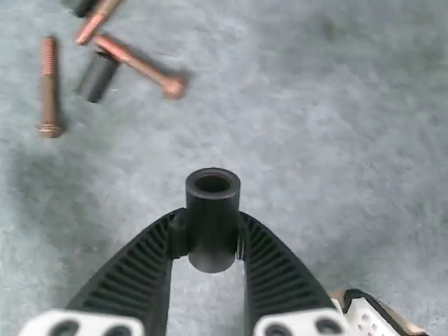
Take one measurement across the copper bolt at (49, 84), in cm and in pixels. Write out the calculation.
Physical span ~ 7.5 cm
Edge pixels: (49, 36), (49, 137)
Span in the image = 137 - 36 = 101 px
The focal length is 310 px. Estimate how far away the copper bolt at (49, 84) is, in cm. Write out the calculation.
Depth = focal length * physical span / span in the image = 310 * 7.5 / 101 = 23.0 cm
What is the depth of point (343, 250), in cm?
25.2
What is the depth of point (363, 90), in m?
0.224
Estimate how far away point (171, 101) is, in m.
0.241
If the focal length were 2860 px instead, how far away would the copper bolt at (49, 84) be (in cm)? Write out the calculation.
Depth = focal length * physical span / span in the image = 2860 * 7.5 / 101 = 212.4 cm
